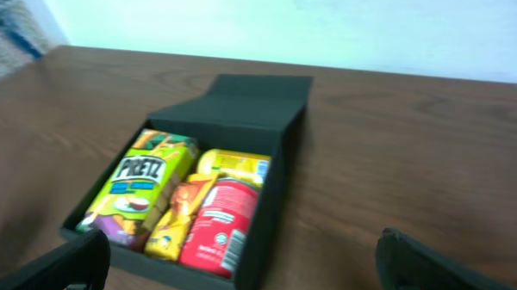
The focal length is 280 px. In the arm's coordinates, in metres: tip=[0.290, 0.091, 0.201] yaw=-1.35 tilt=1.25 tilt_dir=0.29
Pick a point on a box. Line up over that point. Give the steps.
Box: at (242, 119)
Going straight down, the gripper lands: below the image
Gap right in the image ≈ -0.023 m
Gap up in the image ≈ 0.251 m
Image right, in the arm's axes = (cos(yaw), sin(yaw)) = (cos(-1.35), sin(-1.35)) = (0.219, -0.976)
Image up, in the arm's axes = (-sin(yaw), cos(yaw)) = (0.976, 0.219)
Move = gap right × image right + gap up × image up = -0.023 × (0.219, -0.976) + 0.251 × (0.976, 0.219) = (0.240, 0.077) m
Goal = tip + move = (0.290, 0.091) + (0.240, 0.077) = (0.530, 0.168) m
Length of the move = √(0.240² + 0.077²) = 0.252 m
Already lined up (within 0.02 m)? 0.252 ≥ 0.02, so no
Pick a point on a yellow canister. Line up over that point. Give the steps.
Yellow canister: at (244, 166)
Going straight down, the gripper lands: below the image
Gap right in the image ≈ -0.023 m
Gap up in the image ≈ 0.177 m
Image right, in the arm's axes = (cos(yaw), sin(yaw)) = (cos(-1.35), sin(-1.35)) = (0.219, -0.976)
Image up, in the arm's axes = (-sin(yaw), cos(yaw)) = (0.976, 0.219)
Move = gap right × image right + gap up × image up = -0.023 × (0.219, -0.976) + 0.177 × (0.976, 0.219) = (0.168, 0.061) m
Goal = tip + move = (0.290, 0.091) + (0.168, 0.061) = (0.458, 0.152) m
Length of the move = √(0.168² + 0.061²) = 0.179 m
Already lined up (within 0.02 m)? 0.179 ≥ 0.02, so no
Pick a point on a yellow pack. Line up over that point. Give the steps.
Yellow pack: at (165, 243)
Going straight down, the gripper lands: below the image
Gap right in the image ≈ -0.099 m
Gap up in the image ≈ 0.086 m
Image right, in the arm's axes = (cos(yaw), sin(yaw)) = (cos(-1.35), sin(-1.35)) = (0.219, -0.976)
Image up, in the arm's axes = (-sin(yaw), cos(yaw)) = (0.976, 0.219)
Move = gap right × image right + gap up × image up = -0.099 × (0.219, -0.976) + 0.086 × (0.976, 0.219) = (0.062, 0.115) m
Goal = tip + move = (0.290, 0.091) + (0.062, 0.115) = (0.352, 0.206) m
Length of the move = √(0.062² + 0.115²) = 0.131 m
Already lined up (within 0.02 m)? 0.131 ≥ 0.02, so no
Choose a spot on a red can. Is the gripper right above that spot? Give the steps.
Red can: at (211, 251)
Going straight down, the gripper lands: below the image
Gap right in the image ≈ -0.051 m
Gap up in the image ≈ 0.072 m
Image right, in the arm's axes = (cos(yaw), sin(yaw)) = (cos(-1.35), sin(-1.35)) = (0.219, -0.976)
Image up, in the arm's axes = (-sin(yaw), cos(yaw)) = (0.976, 0.219)
Move = gap right × image right + gap up × image up = -0.051 × (0.219, -0.976) + 0.072 × (0.976, 0.219) = (0.059, 0.066) m
Goal = tip + move = (0.290, 0.091) + (0.059, 0.066) = (0.349, 0.157) m
Length of the move = √(0.059² + 0.066²) = 0.089 m
Lined up (within 0.02 m)? 0.089 ≥ 0.02, so no
